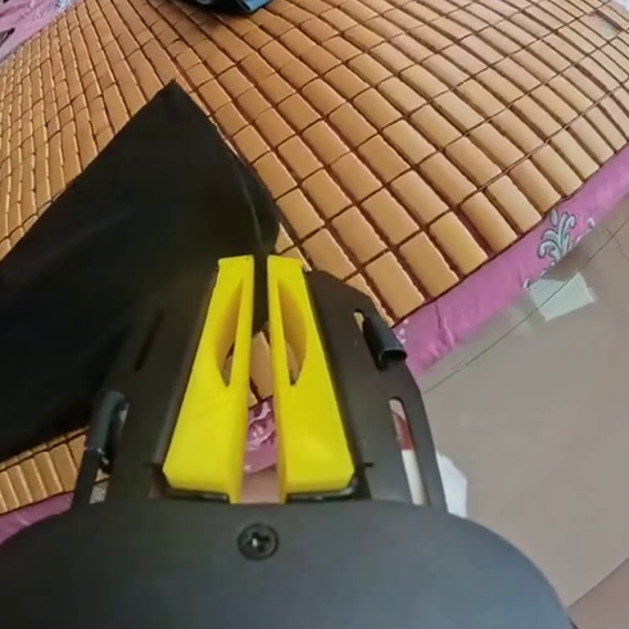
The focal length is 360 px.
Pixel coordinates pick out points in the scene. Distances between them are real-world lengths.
pixel (379, 103) → pixel (331, 41) length ... 9.3 centimeters
range to pixel (353, 125) ... 24.7 centimeters
front-most of pixel (80, 517), pixel (379, 103) ... Pixel (80, 517)
3D dist pixel (190, 25) to pixel (80, 517) ... 47.9 centimeters
greater camera distance (pixel (190, 25), pixel (80, 425)) ... Pixel (190, 25)
far object pixel (331, 41) vs pixel (417, 199) ... Pixel (331, 41)
measured distance pixel (353, 125) to pixel (417, 199) ... 7.9 centimeters
